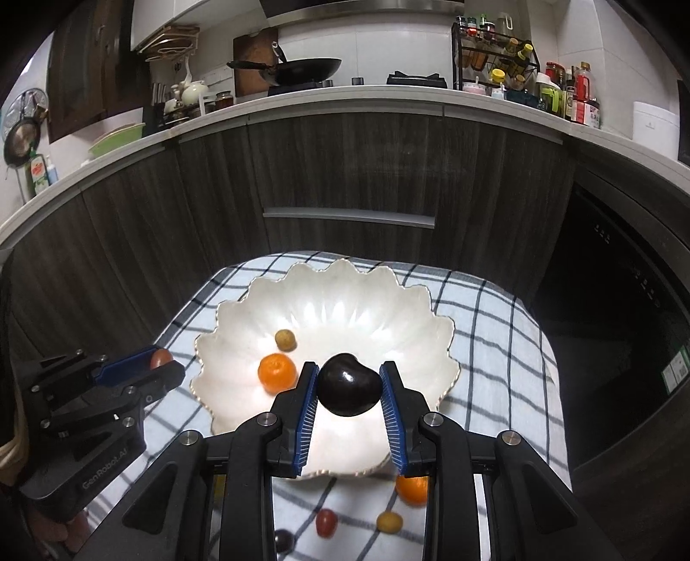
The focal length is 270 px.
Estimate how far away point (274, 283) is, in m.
0.36
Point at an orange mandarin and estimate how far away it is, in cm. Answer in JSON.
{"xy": [277, 371], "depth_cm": 26.8}
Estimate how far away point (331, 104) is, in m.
0.59
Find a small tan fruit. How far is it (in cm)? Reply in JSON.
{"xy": [285, 339], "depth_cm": 31.9}
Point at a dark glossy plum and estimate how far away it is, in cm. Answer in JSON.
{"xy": [350, 384], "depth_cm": 10.5}
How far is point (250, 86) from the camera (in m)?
0.99
